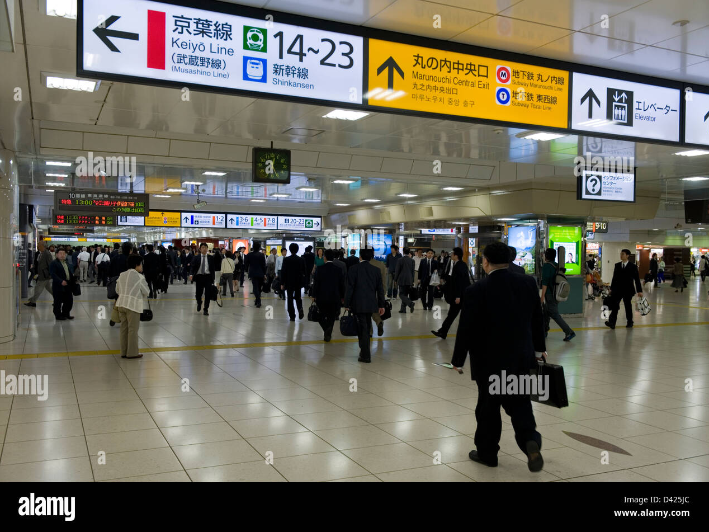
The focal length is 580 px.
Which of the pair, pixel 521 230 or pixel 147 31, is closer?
pixel 147 31

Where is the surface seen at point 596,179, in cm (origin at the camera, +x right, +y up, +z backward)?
(402, 143, -964)

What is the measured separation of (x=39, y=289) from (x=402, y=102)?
13071 millimetres

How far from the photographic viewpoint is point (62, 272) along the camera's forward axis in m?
12.5

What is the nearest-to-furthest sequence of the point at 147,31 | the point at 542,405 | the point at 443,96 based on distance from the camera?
the point at 147,31, the point at 443,96, the point at 542,405

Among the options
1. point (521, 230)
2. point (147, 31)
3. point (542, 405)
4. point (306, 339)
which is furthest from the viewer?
point (521, 230)

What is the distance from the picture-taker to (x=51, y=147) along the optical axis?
31.7 feet

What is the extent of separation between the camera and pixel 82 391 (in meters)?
6.14

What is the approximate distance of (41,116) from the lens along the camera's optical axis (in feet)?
24.4

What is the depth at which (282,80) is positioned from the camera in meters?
4.32

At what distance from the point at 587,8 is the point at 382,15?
5.20ft

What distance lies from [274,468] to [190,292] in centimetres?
1812

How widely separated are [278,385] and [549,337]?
20.3 ft

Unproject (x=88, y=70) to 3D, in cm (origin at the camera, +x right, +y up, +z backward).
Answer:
(-170, 124, -369)

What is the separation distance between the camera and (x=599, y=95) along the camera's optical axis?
5.63m

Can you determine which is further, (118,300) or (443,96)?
(118,300)

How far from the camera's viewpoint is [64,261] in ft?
41.6

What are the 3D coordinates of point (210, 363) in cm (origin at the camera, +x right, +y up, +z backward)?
(-195, -132, -783)

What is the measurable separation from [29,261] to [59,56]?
56.5 ft

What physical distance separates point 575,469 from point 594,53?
3.69m

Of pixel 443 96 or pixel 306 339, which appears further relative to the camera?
pixel 306 339

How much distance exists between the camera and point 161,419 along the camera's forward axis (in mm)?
5127

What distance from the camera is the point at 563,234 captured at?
15451 millimetres
